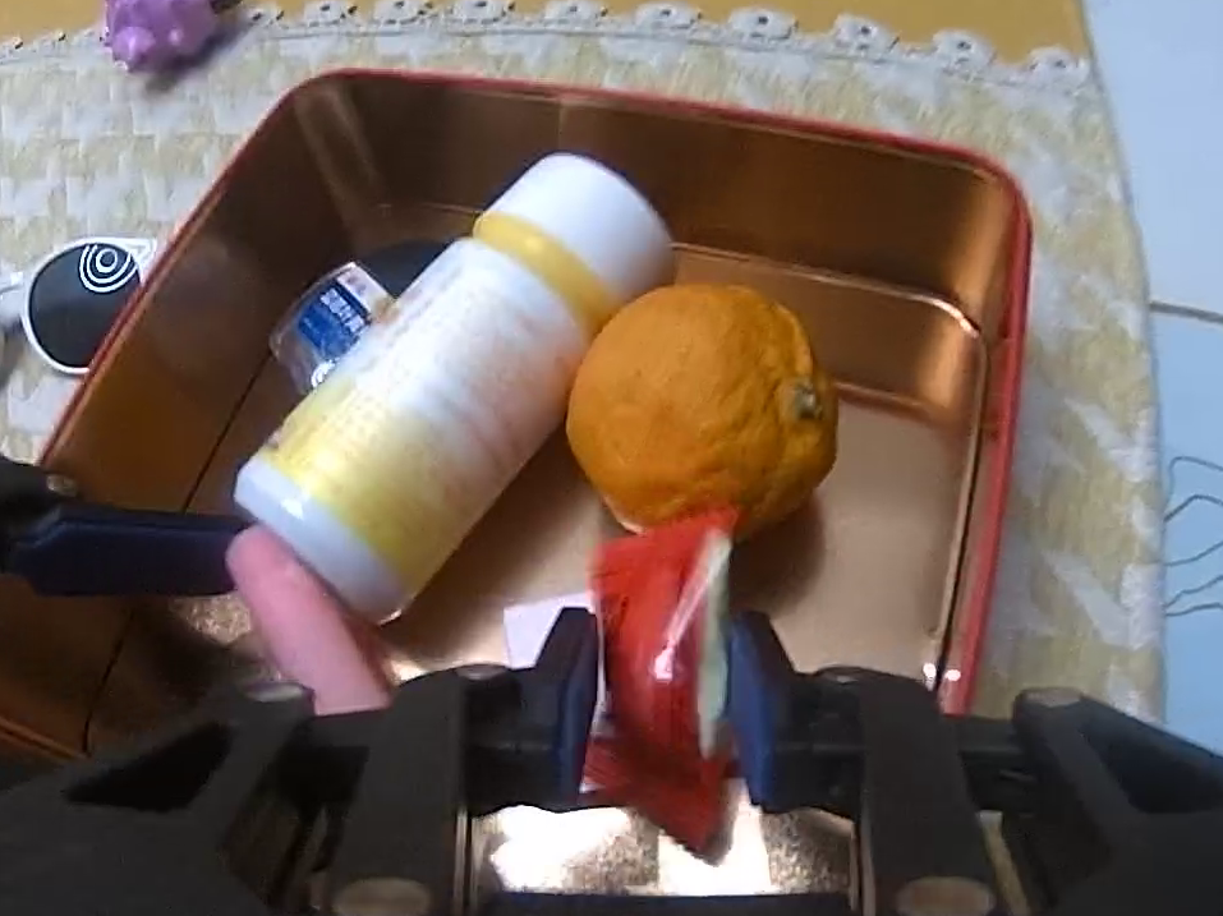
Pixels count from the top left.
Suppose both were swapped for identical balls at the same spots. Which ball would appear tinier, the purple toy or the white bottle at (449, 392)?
the purple toy
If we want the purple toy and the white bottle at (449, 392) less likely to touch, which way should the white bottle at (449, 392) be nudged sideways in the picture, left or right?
right
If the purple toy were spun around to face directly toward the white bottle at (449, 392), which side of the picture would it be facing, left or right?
right
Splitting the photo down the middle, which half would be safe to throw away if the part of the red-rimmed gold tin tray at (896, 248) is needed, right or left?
left
